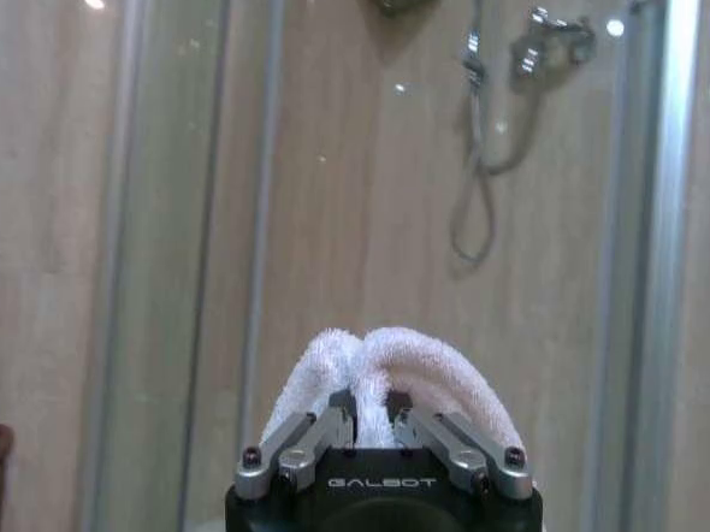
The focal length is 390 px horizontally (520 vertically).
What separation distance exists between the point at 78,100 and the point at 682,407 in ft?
3.749

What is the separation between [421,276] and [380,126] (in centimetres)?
33.2

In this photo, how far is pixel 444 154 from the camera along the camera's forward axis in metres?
0.958

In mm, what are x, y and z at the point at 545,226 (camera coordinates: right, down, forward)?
(394, -60, 811)

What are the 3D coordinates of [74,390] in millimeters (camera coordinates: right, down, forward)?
(-537, 178, 726)

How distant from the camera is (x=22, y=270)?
2.243 feet

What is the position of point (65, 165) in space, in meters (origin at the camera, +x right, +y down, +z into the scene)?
(-0.541, -0.141, 0.718)

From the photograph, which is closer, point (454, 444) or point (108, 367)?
point (454, 444)

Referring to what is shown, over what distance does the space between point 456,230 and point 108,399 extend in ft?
2.538

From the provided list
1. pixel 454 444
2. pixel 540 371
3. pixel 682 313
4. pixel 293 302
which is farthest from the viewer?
pixel 293 302

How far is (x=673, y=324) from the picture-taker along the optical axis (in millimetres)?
651

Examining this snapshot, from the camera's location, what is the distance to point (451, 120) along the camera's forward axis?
0.951 metres

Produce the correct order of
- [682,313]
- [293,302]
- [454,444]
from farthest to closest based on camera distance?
[293,302]
[682,313]
[454,444]

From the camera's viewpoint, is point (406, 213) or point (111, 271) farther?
point (406, 213)

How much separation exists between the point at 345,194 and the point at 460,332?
385mm

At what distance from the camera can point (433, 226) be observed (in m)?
0.961

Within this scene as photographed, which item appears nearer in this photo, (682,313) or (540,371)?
(682,313)

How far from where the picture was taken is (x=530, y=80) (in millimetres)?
834

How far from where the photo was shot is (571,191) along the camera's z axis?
0.790 metres

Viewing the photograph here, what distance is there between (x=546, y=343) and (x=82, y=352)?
36.02 inches

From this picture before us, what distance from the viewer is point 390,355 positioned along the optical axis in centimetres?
19.7

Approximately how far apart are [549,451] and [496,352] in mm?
176

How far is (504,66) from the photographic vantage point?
0.868 metres
